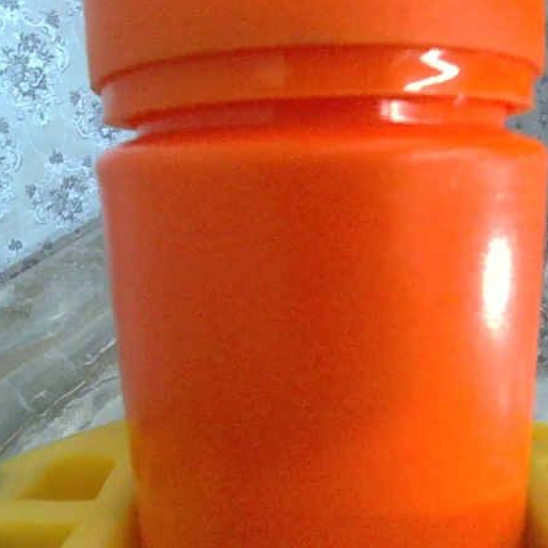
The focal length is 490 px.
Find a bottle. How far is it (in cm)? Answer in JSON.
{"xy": [320, 326], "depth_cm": 4.6}
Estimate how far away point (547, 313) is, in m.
0.49
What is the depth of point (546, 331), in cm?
47.4
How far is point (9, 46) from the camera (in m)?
0.34
